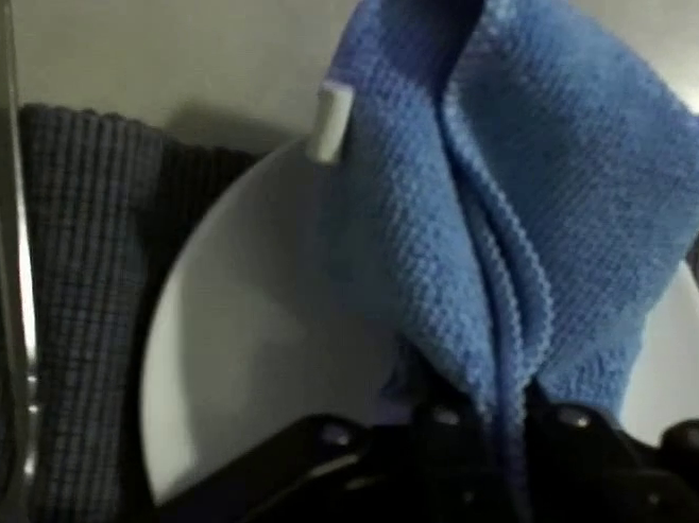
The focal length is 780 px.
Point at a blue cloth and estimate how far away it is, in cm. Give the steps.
Location: (526, 179)
Edges: (333, 59), (644, 321)
Span in the image = sqrt((644 - 333)^2 + (321 - 59)^2) = 407 px
Real span ≈ 8.0 cm
Depth = focal length * real span / span in the image = 780 * 8.0 / 407 = 15.3 cm
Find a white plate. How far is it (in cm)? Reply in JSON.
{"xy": [261, 356], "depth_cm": 17.3}
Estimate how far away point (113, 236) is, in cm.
17.6
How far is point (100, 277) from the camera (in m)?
0.17
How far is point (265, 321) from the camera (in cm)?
17.4
